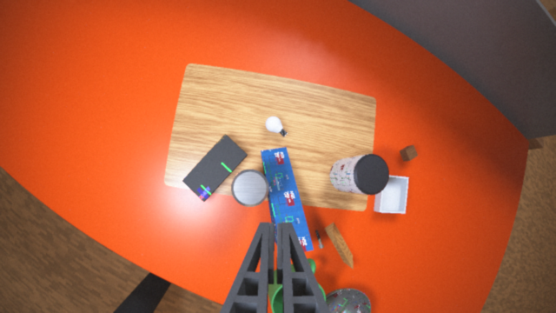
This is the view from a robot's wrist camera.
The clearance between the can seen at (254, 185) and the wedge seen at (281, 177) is 0.3 inches.
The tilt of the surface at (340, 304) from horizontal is 0 deg.
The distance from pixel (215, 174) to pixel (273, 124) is 5.4 inches.
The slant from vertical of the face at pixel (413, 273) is 90 deg.
